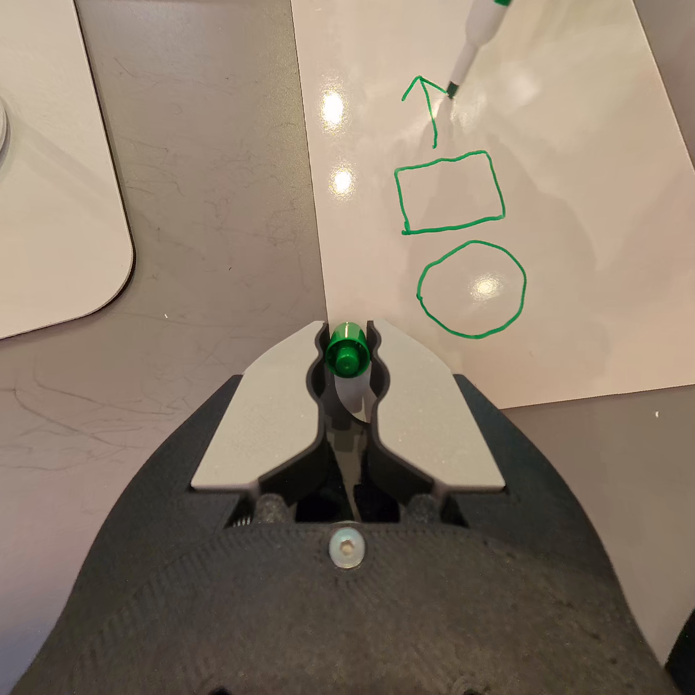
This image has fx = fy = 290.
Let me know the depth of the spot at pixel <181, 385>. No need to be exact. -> About 14cm from the camera.
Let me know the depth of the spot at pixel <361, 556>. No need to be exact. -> About 5cm from the camera.
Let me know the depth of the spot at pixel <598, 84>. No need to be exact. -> About 18cm from the camera.
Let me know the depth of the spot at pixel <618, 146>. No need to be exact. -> About 18cm from the camera.
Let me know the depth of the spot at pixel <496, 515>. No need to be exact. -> About 6cm from the camera.
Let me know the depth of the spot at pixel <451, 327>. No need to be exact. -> About 15cm from the camera.
